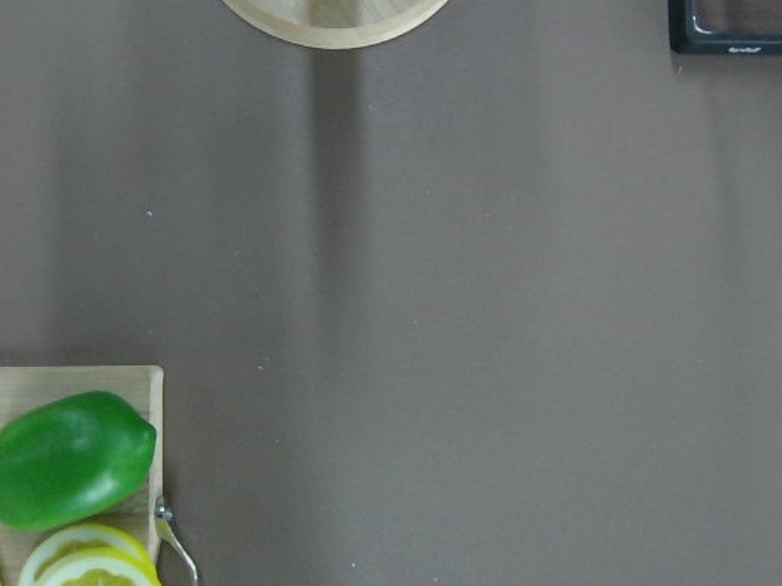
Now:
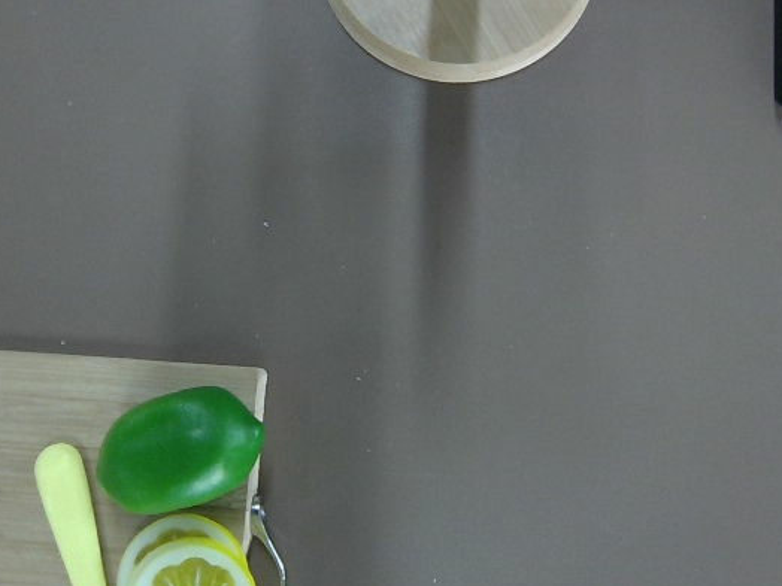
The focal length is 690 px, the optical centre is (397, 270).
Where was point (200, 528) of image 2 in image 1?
[100, 538]
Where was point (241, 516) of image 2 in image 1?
[145, 520]
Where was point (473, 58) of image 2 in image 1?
[357, 22]
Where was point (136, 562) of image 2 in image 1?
[35, 579]
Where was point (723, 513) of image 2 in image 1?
[636, 470]
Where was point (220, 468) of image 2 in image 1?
[107, 478]
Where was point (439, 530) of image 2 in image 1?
[354, 513]
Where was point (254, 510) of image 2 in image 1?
[158, 513]
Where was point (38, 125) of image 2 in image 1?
out of view
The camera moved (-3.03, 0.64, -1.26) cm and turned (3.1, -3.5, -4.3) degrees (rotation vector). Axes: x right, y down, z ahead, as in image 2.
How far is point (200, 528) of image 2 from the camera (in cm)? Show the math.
Same point in image 1: (100, 538)
Lens distortion: small
With the camera's turn undone = (100, 538) rotated by (-3.1, 3.5, 4.3) degrees = (123, 553)
Parallax in x = 123 − 200 = -77 px
Pixels from centre = 123 − 397 = -274 px
Depth = (focal length × move right − pixels from centre × move ahead) ÷ parallax = (690 × (-3.03) − (-274) × (-1.26)) ÷ (-77) = (-2090.7 − 345.24) ÷ (-77) = -2435.94 ÷ (-77) = 31.6 cm
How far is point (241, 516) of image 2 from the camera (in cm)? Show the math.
Same point in image 1: (145, 520)
Lens distortion: small
With the camera's turn undone = (145, 520) rotated by (-3.1, 3.5, 4.3) degrees = (168, 539)
Parallax in x = 168 − 241 = -73 px
Pixels from centre = 168 − 397 = -229 px
Depth = (focal length × move right − pixels from centre × move ahead) ÷ parallax = (690 × (-3.03) − (-229) × (-1.26)) ÷ (-73) = (-2090.7 − 288.54) ÷ (-73) = -2379.24 ÷ (-73) = 32.6 cm
